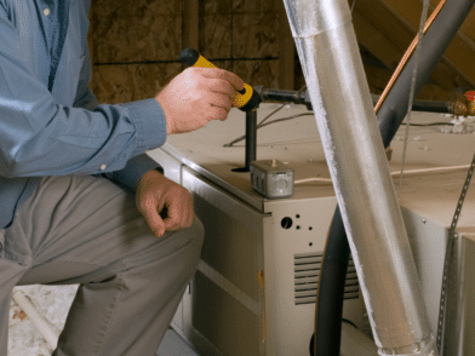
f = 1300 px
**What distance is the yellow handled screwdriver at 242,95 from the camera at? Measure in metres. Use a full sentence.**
Measured from the camera, the yellow handled screwdriver at 242,95 is 3.05 m away.

